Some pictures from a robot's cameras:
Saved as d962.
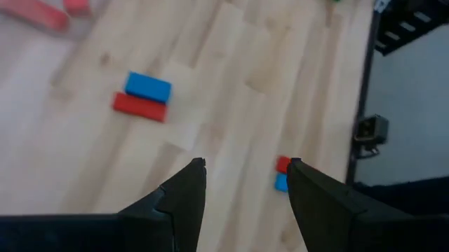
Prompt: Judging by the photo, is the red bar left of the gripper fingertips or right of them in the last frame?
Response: Left.

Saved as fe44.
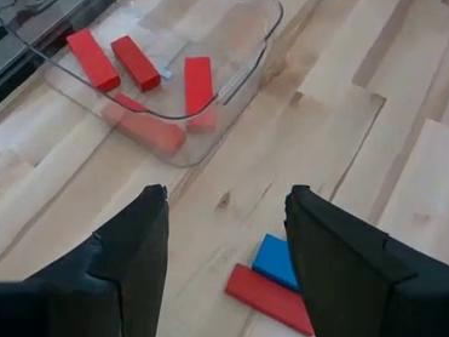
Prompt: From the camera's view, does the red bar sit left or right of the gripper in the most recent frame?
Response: Left.

